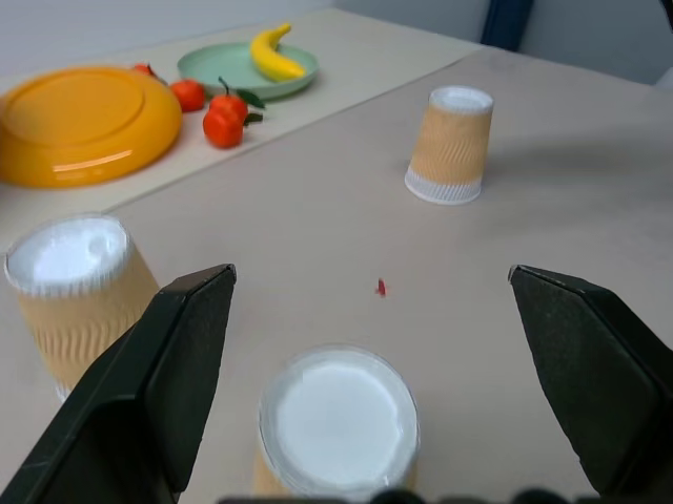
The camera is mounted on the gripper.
point <569, 300> vs point <544, 223> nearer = point <569, 300>
which farther point <298, 366> or point <395, 247> = point <395, 247>
point <408, 335> or point <541, 229> farther away = point <541, 229>
point <194, 183> z distance from camera (centimeters) = 38.1
distance between point <408, 335> and point <541, 229> (centimeters) = 16.9
